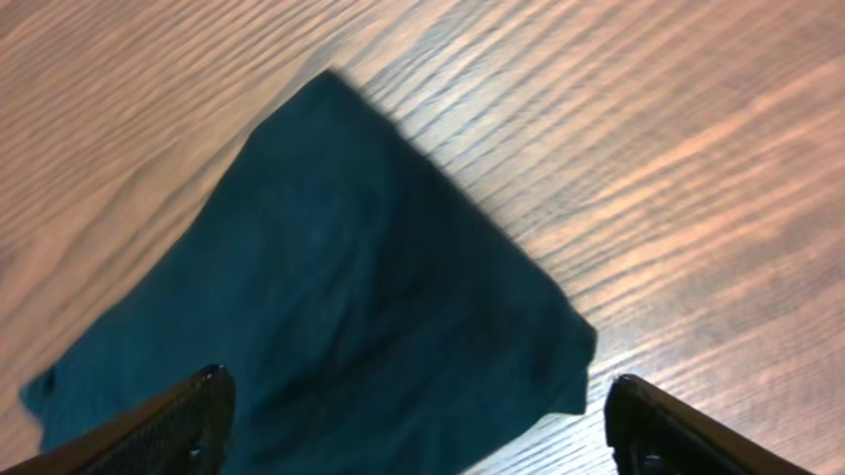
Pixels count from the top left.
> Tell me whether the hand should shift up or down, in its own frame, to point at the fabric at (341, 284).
Down.
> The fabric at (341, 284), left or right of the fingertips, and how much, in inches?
1.5 in to the left.
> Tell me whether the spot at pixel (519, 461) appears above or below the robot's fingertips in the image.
Below.
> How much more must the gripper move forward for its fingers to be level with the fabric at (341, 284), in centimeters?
9.8 cm.
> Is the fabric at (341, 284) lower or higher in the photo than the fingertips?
Higher.
